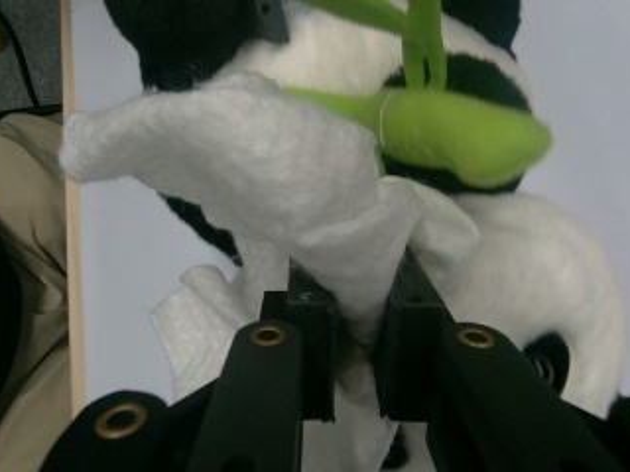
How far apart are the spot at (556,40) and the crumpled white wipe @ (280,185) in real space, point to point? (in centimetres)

29.3 centimetres

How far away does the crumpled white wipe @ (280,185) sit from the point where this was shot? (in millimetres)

Looks like 69 millimetres.

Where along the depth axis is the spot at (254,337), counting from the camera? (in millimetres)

71 millimetres.

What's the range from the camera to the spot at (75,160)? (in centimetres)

Somewhere near 8.0 centimetres.

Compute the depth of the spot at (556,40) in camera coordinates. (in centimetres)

28.2 centimetres or so.

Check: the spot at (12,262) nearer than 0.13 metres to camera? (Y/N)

N.

